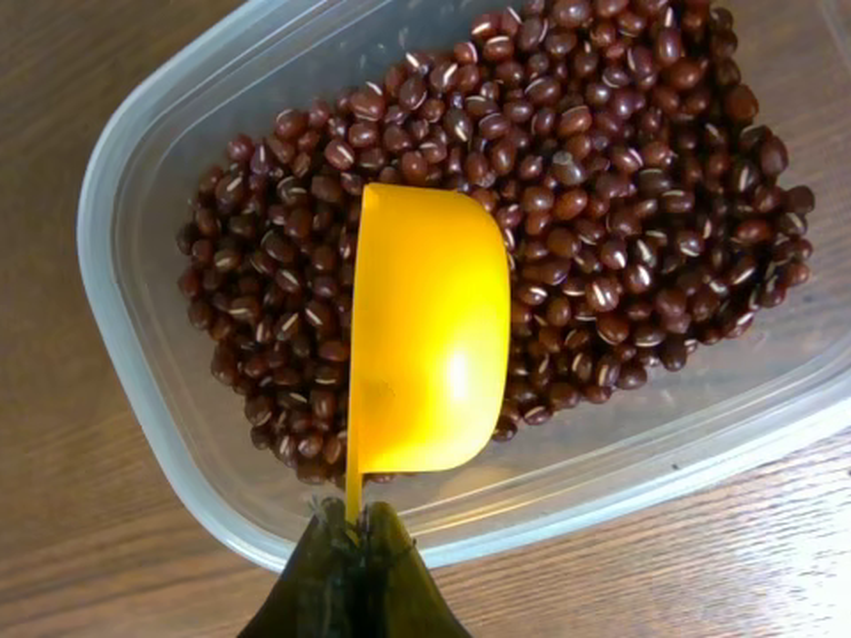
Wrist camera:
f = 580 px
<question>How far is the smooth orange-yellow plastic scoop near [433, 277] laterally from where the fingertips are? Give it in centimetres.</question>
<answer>Right 1.2 centimetres.</answer>
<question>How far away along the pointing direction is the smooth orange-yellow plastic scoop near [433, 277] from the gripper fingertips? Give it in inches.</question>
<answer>About 0.9 inches.</answer>
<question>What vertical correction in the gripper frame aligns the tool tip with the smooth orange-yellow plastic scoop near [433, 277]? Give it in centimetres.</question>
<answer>Up 3.6 centimetres.</answer>
